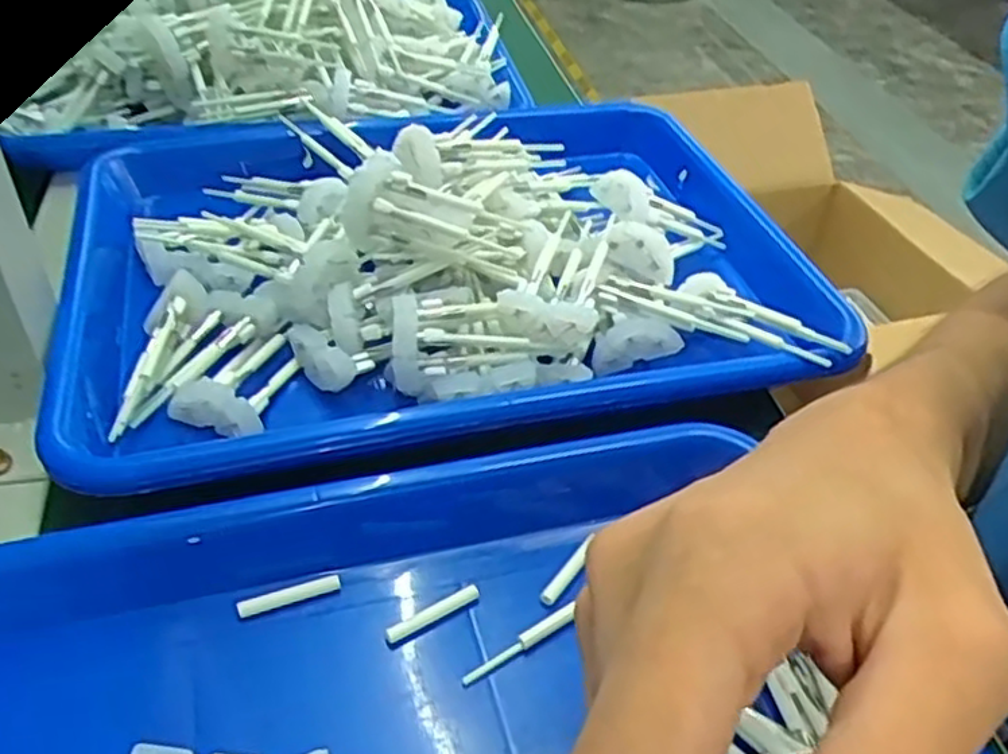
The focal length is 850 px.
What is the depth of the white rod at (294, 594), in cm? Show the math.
Opposite edges: (237, 612), (340, 580)
Physical size ≈ 3.6 cm
Size in pixels = √((340 − 237)² + (612 − 580)²) = 108 px
Depth = focal length × physical size ÷ size in pixels = 850 × 3.6 ÷ 108 = 28.3 cm
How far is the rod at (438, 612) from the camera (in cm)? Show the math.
Opposite edges: (385, 640), (478, 590)
Physical size ≈ 3.5 cm
Size in pixels = √((478 − 385)² + (640 − 590)²) = 106 px
Depth = focal length × physical size ÷ size in pixels = 850 × 3.5 ÷ 106 = 28.1 cm
